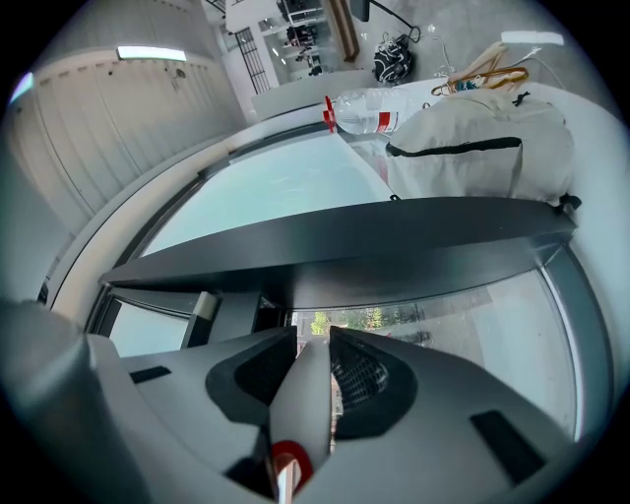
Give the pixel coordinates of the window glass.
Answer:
(463, 316)

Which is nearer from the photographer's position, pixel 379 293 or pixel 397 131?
pixel 379 293

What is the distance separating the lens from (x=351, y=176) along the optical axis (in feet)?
1.611

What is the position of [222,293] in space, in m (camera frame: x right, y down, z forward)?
(-0.122, 0.053, 0.178)

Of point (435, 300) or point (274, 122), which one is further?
point (274, 122)

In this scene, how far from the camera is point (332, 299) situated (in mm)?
183

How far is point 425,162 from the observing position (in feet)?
0.570

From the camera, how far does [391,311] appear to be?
0.210 m

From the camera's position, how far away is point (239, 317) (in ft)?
0.508

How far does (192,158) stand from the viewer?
55.45 inches

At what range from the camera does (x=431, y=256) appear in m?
0.110

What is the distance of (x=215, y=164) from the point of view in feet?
5.009

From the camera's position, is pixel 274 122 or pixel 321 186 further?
pixel 274 122

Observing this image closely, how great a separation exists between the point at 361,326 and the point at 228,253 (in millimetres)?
210

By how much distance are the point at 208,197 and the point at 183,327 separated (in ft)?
2.938

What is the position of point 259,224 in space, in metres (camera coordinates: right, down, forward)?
(-0.068, -0.037, 0.176)

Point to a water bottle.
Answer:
[364,114]

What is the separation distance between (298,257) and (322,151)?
0.941 m

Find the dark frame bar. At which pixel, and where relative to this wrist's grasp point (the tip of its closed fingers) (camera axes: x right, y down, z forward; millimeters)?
[374, 246], offset (57, -60, 11)

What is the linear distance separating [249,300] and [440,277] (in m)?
0.223
